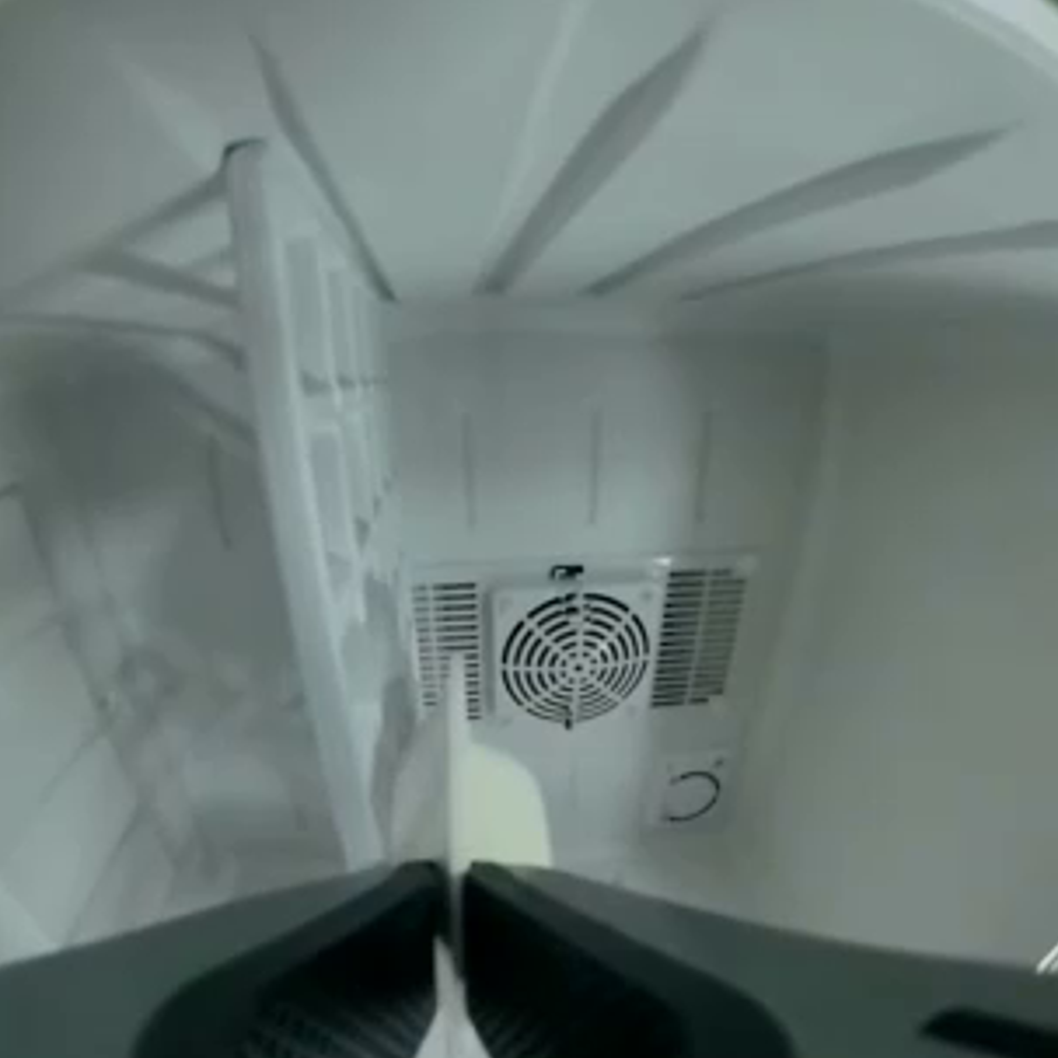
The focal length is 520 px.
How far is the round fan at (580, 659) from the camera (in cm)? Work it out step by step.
Actual size ≈ 8.2 cm
Edges: (501, 659), (647, 659)
Apparent size = 647 - 501 = 146 px
Distance = focal length · actual size / apparent size = 520 · 8.2 / 146 = 29.2 cm
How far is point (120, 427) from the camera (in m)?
0.220
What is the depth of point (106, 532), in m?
0.238
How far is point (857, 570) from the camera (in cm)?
22.3
